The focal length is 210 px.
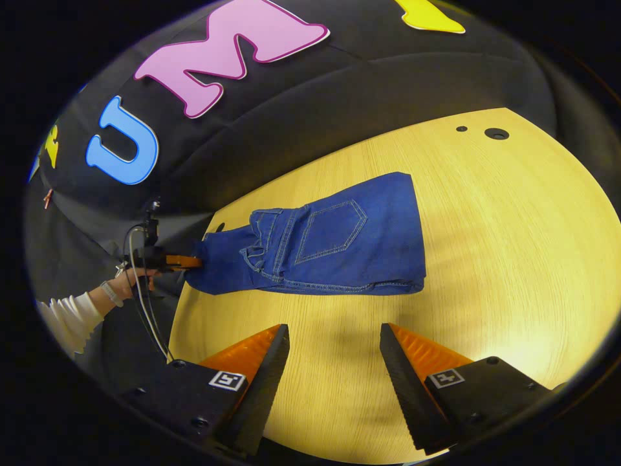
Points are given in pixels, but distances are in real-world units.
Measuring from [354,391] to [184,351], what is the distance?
496mm

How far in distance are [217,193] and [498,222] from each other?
72.5cm

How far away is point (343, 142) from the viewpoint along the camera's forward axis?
47.1 centimetres

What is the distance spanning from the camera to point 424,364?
73 millimetres

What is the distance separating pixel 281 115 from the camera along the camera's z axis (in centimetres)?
38.8

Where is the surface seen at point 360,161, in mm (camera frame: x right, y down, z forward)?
(108, -180, 421)

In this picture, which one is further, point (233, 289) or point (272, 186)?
point (272, 186)

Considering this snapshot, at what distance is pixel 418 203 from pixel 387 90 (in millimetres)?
295

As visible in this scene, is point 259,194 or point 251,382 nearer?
point 251,382

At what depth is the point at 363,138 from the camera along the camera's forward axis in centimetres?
45.6

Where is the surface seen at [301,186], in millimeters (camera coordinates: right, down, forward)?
(-24, -128, 494)

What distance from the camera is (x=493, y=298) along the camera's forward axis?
5.64 inches

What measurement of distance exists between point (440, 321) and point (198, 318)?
0.534m

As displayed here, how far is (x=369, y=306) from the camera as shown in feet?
0.760

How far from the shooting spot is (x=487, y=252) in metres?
0.174

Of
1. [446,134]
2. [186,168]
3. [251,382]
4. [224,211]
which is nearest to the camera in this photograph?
[251,382]

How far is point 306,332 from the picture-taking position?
0.259 m
